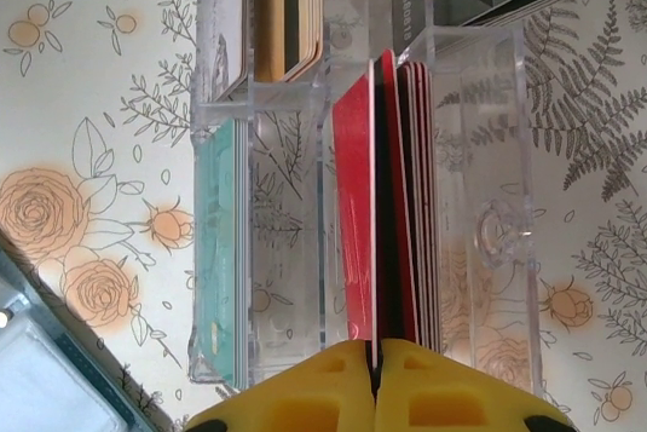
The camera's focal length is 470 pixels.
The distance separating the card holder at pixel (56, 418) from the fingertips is 15.3cm.
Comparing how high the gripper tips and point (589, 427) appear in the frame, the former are higher.
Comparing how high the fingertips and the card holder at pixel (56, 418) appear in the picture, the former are higher.
